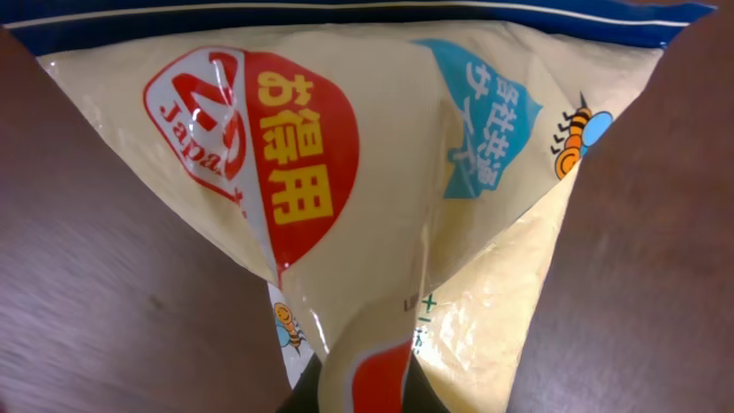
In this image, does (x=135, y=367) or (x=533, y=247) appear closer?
(x=533, y=247)

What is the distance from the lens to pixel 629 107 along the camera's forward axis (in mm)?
123

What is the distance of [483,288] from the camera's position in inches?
5.08

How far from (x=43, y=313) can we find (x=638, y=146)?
236mm

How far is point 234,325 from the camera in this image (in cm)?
14.5

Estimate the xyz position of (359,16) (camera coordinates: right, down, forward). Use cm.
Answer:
(-0.1, -6.4, 12.6)

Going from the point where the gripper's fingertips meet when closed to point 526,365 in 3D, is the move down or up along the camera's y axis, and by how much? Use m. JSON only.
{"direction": "down", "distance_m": 0.025}

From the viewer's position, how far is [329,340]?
81 millimetres

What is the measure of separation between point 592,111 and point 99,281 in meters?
0.19

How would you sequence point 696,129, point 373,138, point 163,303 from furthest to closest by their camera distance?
1. point 163,303
2. point 696,129
3. point 373,138

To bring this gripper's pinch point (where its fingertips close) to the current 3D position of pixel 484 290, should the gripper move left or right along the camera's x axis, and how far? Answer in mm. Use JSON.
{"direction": "right", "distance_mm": 42}

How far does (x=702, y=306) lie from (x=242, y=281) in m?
0.17

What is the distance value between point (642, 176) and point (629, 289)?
4.0 centimetres

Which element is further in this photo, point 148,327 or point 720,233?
point 148,327

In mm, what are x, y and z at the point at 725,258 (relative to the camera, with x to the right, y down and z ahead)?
(124, 18, 127)

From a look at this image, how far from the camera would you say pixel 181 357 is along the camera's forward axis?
0.489ft

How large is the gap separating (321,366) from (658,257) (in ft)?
0.41

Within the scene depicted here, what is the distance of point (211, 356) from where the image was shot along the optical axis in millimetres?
148

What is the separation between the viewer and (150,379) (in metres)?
0.15

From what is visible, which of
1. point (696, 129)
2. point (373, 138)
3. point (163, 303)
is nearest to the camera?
point (373, 138)

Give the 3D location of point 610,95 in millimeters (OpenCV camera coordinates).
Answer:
(77, -34, 115)

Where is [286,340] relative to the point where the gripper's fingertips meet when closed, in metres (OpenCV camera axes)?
(-0.029, 0.017, 0.047)

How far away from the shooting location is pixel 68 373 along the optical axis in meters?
0.15

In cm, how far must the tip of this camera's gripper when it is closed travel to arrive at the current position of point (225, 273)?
7.2

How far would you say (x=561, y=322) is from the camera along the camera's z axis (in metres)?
0.13

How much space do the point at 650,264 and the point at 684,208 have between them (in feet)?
0.07

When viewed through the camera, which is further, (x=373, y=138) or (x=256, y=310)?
(x=256, y=310)
